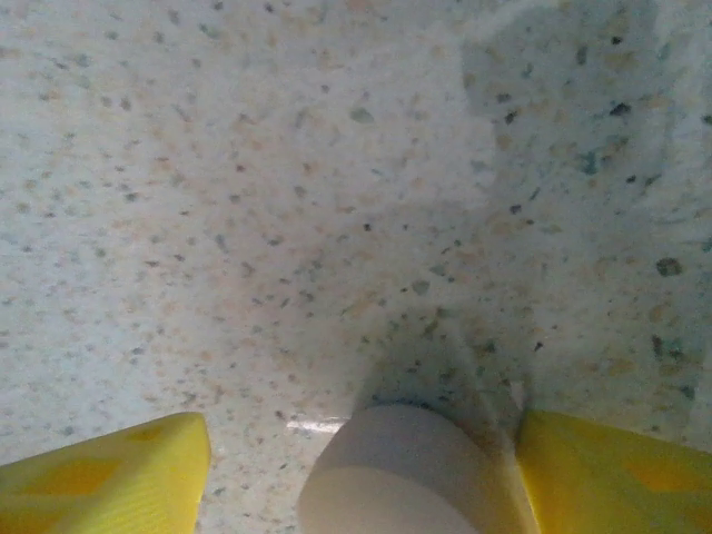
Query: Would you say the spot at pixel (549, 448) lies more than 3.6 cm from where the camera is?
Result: Yes
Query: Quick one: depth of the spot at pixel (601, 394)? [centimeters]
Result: About 8.3 cm
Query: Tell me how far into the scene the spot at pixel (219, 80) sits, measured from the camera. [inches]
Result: About 3.4 in
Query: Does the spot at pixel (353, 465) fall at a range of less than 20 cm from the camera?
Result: Yes
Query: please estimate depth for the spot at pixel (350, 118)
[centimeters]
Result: About 8.1 cm
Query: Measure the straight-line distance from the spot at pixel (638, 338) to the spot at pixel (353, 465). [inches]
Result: About 2.2 in
